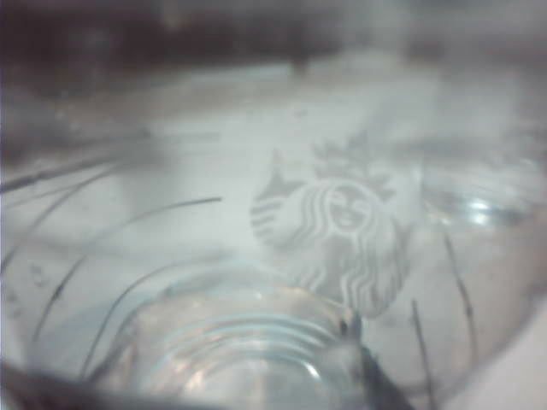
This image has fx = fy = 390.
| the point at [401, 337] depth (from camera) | 15.6 cm. |
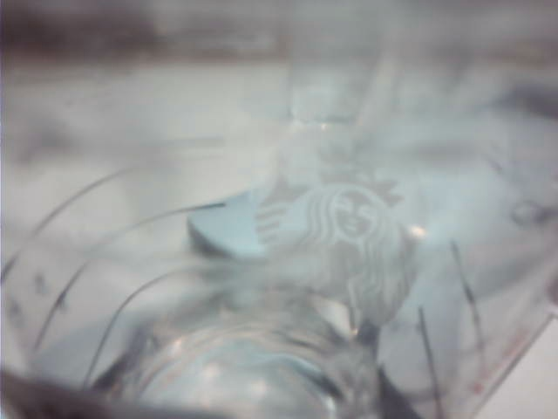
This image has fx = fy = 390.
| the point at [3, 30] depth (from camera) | 30.2 cm. |
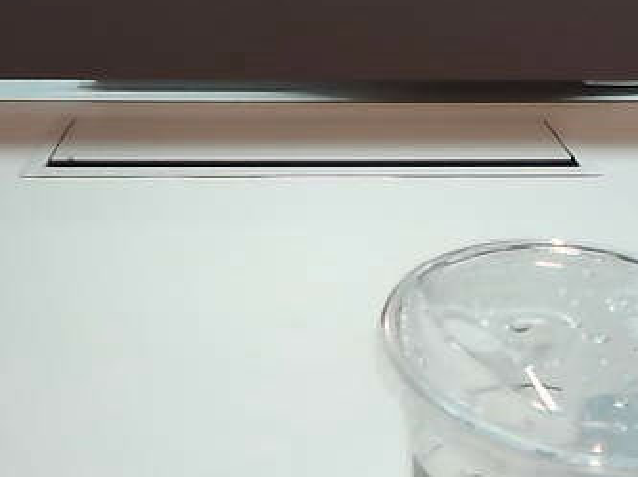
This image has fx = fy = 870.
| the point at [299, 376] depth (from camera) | 40.6 cm. |
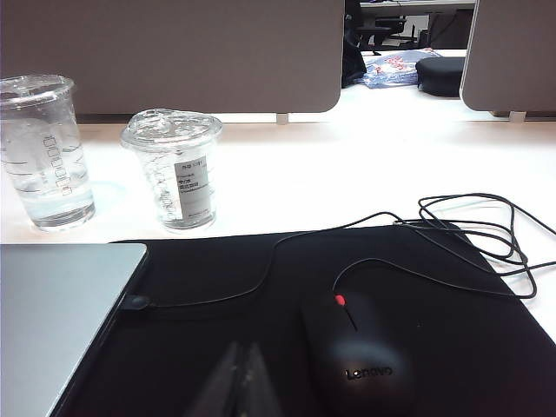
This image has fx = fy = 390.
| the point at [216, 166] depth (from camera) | 56.1 cm. |
